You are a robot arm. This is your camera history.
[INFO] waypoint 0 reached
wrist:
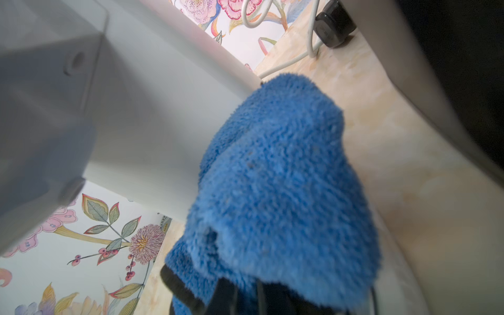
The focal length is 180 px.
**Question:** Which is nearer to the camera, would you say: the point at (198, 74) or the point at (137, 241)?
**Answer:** The point at (198, 74).

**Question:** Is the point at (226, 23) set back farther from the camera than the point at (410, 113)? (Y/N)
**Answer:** Y.

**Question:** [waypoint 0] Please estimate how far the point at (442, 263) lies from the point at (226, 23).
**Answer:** 56.3 centimetres.

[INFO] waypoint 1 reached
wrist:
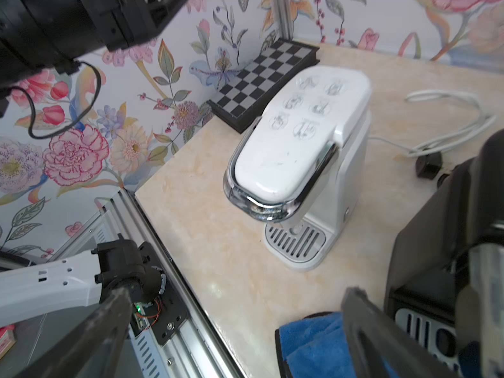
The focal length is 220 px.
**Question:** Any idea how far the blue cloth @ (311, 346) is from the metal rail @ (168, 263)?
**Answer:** 31.0 centimetres.

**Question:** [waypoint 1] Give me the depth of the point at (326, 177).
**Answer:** 22.5 centimetres.

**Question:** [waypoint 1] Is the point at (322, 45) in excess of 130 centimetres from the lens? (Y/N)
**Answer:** N.

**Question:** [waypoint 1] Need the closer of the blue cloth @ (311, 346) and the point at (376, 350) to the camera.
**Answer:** The point at (376, 350).

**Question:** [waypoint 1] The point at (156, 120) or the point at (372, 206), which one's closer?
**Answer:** The point at (372, 206).

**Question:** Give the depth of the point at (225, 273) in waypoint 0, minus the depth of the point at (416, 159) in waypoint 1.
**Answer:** -34.6 centimetres.

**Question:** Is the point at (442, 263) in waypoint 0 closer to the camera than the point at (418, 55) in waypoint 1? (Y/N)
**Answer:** Y.

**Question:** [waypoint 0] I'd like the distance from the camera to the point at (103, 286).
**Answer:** 41.0 centimetres.

